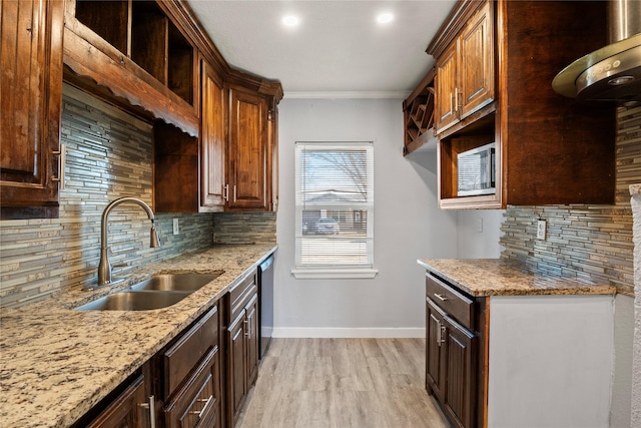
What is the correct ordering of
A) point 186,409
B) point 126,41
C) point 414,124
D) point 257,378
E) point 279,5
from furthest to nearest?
1. point 414,124
2. point 257,378
3. point 279,5
4. point 126,41
5. point 186,409

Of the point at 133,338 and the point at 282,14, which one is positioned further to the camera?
the point at 282,14

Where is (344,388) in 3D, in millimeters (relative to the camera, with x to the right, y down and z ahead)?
(173, 1283, 2268)

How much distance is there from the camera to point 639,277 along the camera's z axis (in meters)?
1.01

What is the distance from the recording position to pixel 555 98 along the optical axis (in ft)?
4.72

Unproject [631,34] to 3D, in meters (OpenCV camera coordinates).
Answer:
(1.11, -0.64, 1.10)

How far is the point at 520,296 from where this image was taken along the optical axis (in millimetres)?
1386

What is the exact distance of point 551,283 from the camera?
1.47 m

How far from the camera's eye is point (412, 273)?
3217 mm

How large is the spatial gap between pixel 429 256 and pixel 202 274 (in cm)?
229

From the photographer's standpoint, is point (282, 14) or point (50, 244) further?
point (282, 14)

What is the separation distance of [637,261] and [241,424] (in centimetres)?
210

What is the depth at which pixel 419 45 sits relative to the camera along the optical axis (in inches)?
87.4

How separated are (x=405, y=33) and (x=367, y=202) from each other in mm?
1592

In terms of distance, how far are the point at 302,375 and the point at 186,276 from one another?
50.8 inches

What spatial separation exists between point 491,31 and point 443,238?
6.94 ft

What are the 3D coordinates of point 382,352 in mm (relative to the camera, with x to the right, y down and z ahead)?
(572, 1284, 2861)

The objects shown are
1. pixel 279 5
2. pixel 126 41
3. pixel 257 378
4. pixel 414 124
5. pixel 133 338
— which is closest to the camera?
pixel 133 338

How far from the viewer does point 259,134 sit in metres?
2.78

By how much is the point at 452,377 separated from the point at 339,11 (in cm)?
219

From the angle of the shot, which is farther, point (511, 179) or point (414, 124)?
point (414, 124)

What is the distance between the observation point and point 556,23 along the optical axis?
4.71 feet

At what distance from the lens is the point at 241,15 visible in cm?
188
